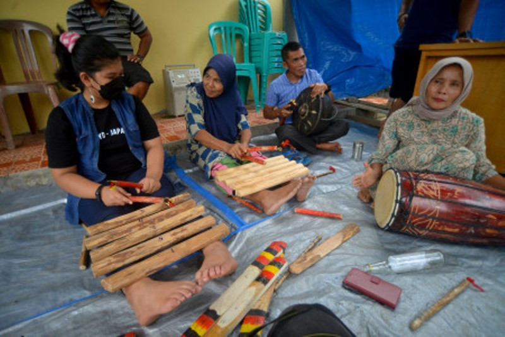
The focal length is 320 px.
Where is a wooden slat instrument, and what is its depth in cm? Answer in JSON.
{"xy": [149, 240], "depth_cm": 102.4}
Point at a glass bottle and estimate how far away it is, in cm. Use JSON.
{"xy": [408, 262], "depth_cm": 105.8}
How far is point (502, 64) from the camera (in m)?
1.392
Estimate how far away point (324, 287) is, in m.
0.995
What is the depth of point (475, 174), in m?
1.258
